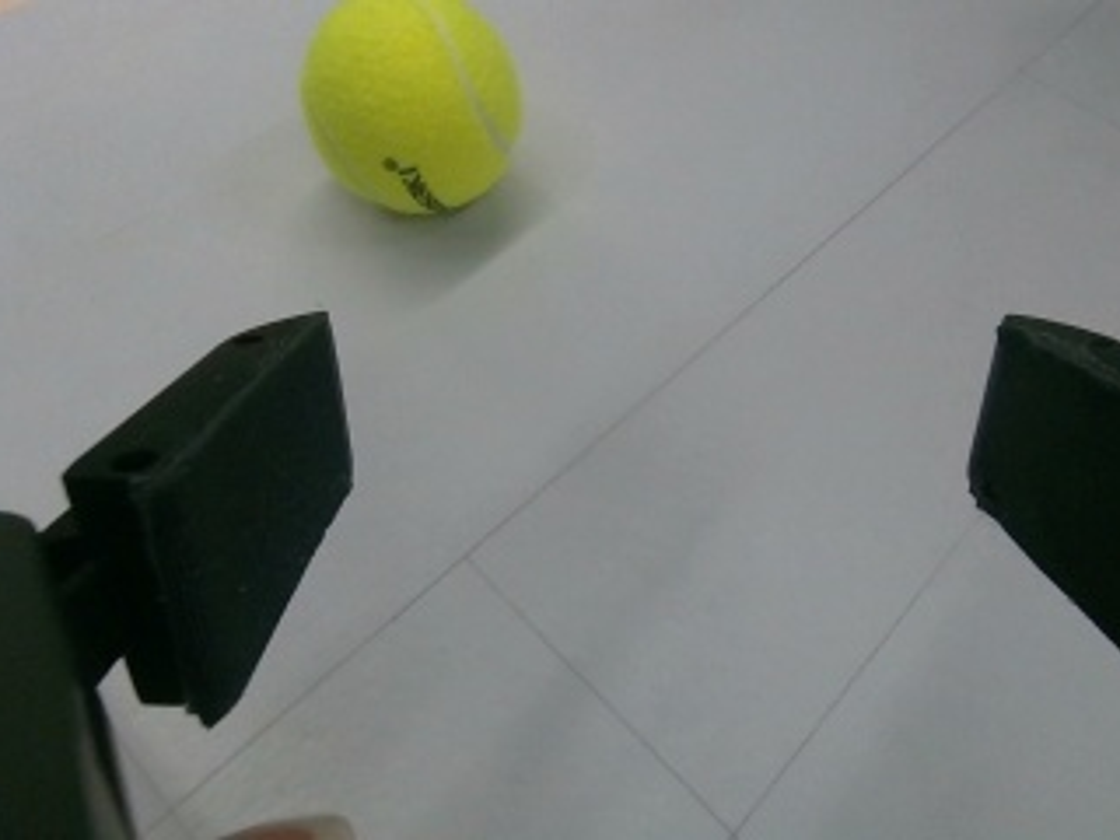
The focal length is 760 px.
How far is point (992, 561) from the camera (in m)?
0.209
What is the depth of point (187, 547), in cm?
6.8
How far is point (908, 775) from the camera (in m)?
0.180
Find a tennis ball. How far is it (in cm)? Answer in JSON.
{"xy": [407, 89], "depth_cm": 20.9}
